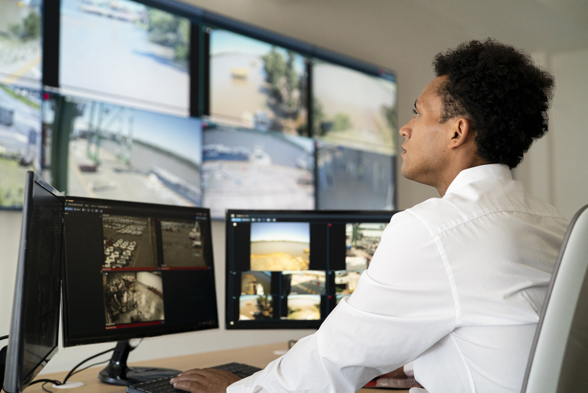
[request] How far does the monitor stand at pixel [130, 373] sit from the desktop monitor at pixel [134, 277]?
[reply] 0.23 m
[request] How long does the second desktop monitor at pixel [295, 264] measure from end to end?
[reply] 0.48 m
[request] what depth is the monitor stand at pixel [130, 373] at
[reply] 1.74 m
